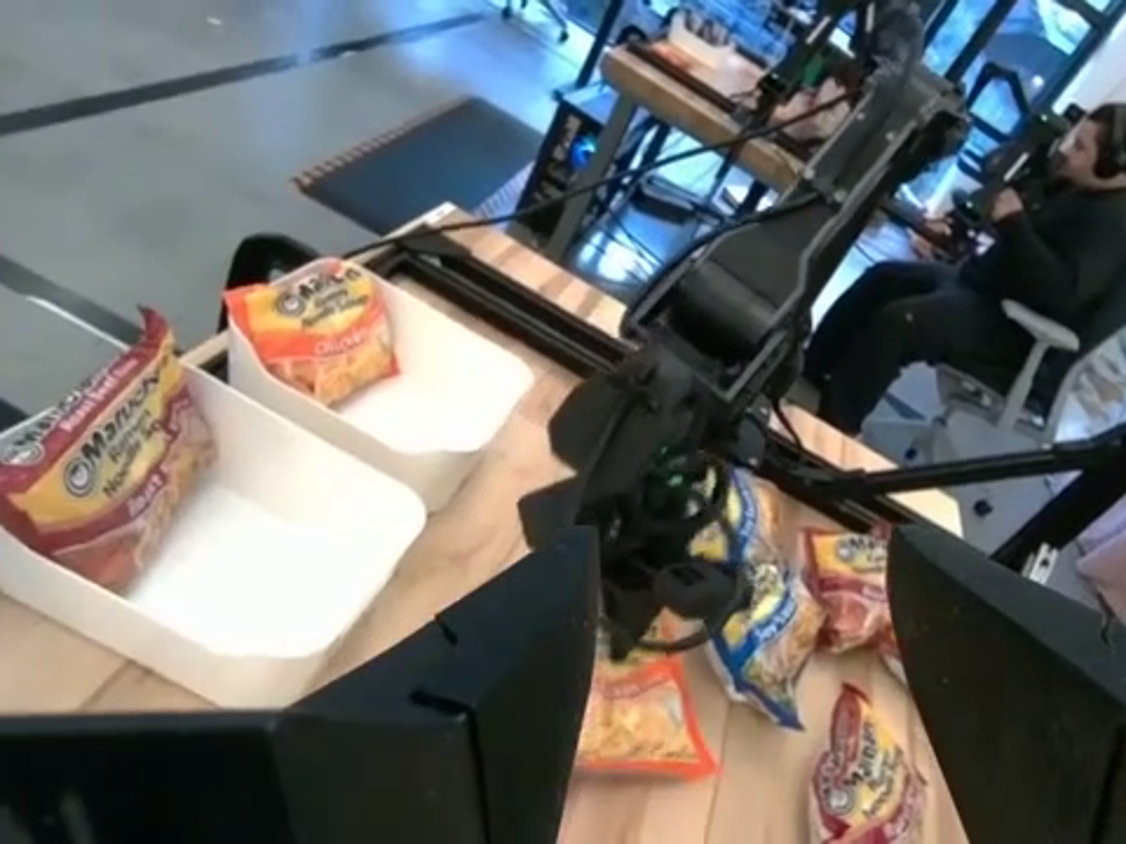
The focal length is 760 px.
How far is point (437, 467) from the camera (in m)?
0.532
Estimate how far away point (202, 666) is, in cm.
38.7
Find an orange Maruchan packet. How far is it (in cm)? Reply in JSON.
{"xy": [308, 317], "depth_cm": 54.6}
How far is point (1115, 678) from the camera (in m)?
0.063
